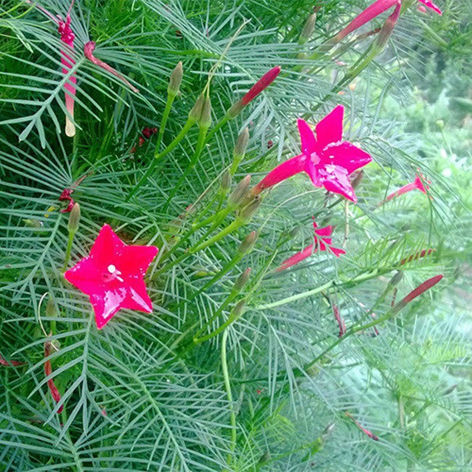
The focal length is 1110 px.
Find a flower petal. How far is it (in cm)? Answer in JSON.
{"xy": [348, 156], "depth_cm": 24.3}
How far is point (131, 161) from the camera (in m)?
0.274
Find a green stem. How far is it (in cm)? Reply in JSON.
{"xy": [228, 395], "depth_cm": 25.6}
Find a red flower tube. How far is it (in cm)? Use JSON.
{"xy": [50, 380], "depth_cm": 24.0}
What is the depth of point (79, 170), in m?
0.257
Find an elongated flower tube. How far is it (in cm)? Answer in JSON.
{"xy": [322, 157], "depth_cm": 24.1}
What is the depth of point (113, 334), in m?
0.246
